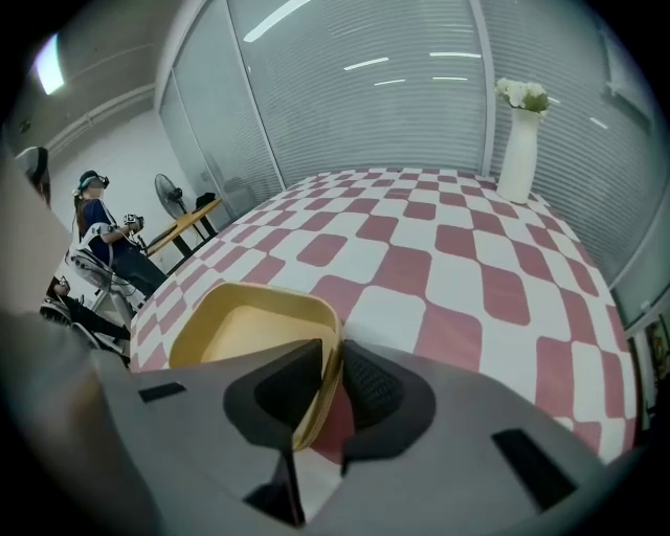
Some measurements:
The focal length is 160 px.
> how far the point at x=281, y=204 from the yellow container near x=257, y=325
around 0.464 meters
> Does the yellow container near x=257, y=325 lie farther from the camera than the point at x=281, y=204? Write 1 for yes and 0 for no.
0
> Which one is more in the foreground, the point at x=338, y=254 or the point at x=355, y=197?
the point at x=338, y=254
> Depth to the point at x=384, y=229, please.
around 0.272 meters
